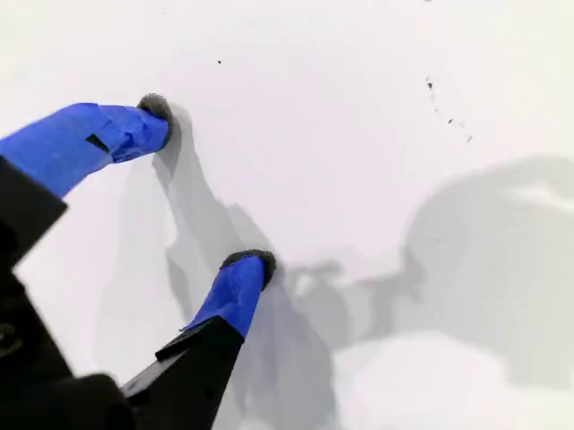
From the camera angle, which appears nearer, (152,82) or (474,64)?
(474,64)

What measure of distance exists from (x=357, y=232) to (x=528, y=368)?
6.4 cm

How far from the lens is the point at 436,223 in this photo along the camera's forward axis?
120 mm

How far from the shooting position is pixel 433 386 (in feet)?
0.432

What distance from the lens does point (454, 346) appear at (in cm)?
12.7

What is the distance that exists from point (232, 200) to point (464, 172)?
0.249 feet

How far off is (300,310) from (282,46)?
0.089m

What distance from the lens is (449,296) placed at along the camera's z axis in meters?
0.124

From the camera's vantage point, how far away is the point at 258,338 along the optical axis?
0.154 m

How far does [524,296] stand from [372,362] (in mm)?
52

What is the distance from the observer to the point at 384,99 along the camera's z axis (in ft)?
0.389

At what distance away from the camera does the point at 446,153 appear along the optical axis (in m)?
0.115

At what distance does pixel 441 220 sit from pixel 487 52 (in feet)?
0.153

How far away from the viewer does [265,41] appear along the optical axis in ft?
0.423

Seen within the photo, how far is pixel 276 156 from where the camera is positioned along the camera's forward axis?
13.5 cm

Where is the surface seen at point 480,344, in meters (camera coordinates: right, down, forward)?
(0.058, 0.040, 0.124)

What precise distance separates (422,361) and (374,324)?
0.019 metres

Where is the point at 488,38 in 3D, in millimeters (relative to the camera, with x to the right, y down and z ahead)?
(51, -45, 105)

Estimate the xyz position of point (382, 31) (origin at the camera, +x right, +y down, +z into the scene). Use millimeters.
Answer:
(26, -51, 114)
